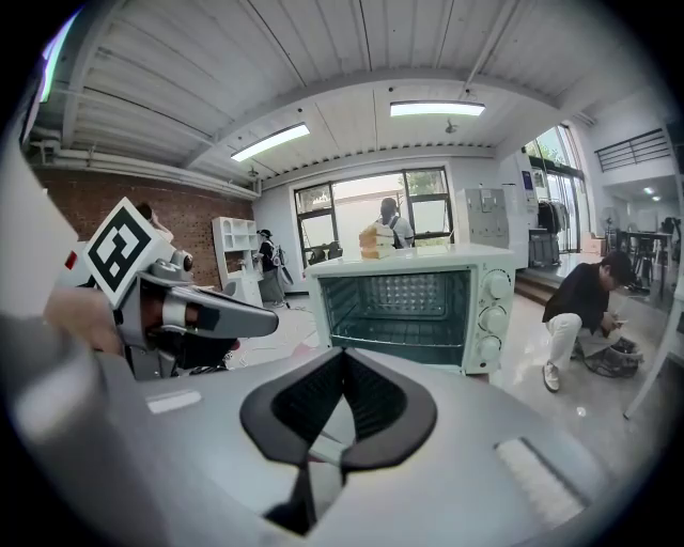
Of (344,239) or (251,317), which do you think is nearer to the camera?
(251,317)

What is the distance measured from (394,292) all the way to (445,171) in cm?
381.0

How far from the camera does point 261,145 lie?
166.7 centimetres

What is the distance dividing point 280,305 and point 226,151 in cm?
296.6

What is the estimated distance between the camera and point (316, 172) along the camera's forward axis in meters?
3.166

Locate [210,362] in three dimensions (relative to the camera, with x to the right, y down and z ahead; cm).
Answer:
(-14.0, 10.0, 12.2)

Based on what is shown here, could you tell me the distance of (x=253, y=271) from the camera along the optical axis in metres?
3.127

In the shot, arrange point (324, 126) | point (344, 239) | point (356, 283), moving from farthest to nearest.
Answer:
point (344, 239), point (324, 126), point (356, 283)

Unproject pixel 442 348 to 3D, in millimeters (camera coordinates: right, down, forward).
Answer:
(201, 172, 285)

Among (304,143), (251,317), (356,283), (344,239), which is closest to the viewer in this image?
(251,317)

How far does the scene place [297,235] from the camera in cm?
359.2

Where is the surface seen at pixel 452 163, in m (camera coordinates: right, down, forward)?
(2.210, -2.130, 2.663)

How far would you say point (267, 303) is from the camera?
10.222ft

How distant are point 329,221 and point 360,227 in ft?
2.373

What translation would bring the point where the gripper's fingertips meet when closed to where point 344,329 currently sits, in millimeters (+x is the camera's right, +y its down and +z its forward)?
(3, 134, 353)

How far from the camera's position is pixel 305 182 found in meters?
3.310

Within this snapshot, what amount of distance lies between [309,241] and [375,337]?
3500 mm

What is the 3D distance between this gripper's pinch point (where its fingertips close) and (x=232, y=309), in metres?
0.094

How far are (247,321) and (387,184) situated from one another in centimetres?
377.9

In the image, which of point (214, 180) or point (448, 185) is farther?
point (448, 185)

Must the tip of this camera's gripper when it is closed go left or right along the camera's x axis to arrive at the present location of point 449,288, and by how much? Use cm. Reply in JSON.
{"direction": "right", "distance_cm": 31.6}

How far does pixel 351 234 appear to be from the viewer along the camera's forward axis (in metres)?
3.586

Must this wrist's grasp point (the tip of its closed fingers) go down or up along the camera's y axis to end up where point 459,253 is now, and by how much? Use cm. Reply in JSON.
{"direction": "up", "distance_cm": 7.6}

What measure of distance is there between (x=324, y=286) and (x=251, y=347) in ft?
5.984

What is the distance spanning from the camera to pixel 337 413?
24.6 centimetres

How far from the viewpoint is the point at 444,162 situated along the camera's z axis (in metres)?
2.768

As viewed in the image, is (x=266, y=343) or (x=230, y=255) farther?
(x=230, y=255)
